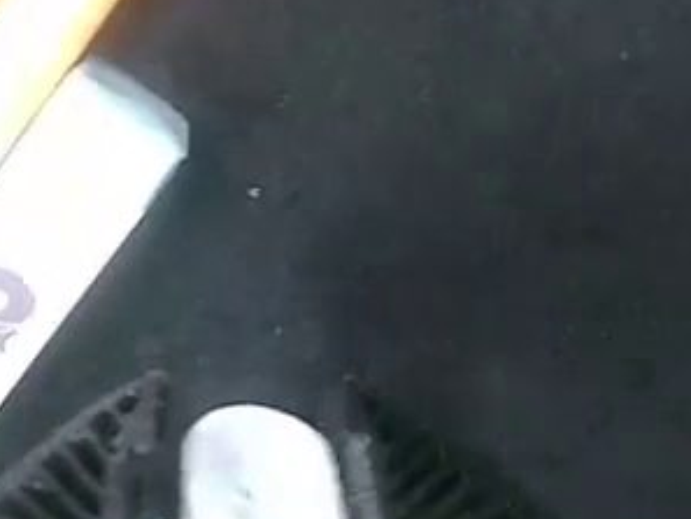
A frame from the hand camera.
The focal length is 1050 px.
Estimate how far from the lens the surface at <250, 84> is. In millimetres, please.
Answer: 140 mm
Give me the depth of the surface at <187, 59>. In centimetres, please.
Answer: 13.9 cm
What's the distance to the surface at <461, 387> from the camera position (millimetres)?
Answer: 157 mm
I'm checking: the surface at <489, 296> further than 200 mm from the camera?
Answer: No
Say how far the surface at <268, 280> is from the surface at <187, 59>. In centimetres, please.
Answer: 3.3 cm
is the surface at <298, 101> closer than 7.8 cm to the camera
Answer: No
